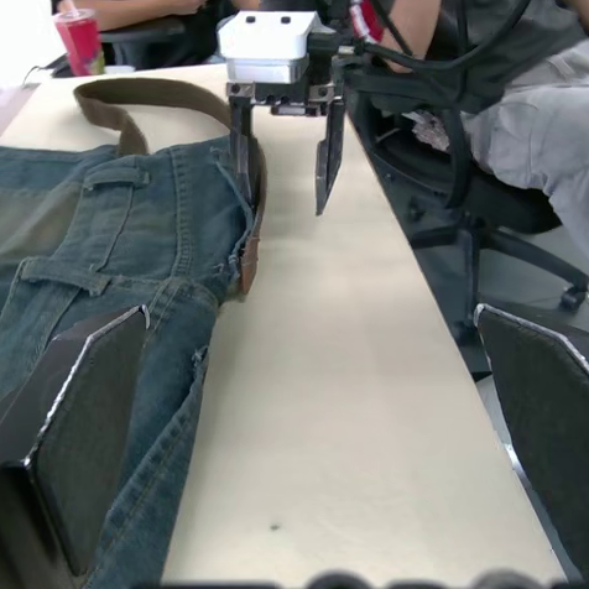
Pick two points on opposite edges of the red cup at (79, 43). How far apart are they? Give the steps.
Physical size: about 7.0 cm
Edges: (65, 47), (98, 39)
Size in pixels = sqrt((98 - 65)^2 + (47 - 39)^2) = 34 px
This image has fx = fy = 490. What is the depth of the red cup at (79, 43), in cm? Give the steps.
Depth = focal length * physical size / size in pixels = 490 * 7.0 / 34 = 100.9 cm
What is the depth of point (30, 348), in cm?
28.1
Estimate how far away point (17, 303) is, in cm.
30.2
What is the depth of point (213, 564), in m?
0.208
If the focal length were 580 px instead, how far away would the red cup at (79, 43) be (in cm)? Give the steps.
Depth = focal length * physical size / size in pixels = 580 * 7.0 / 34 = 119.4 cm
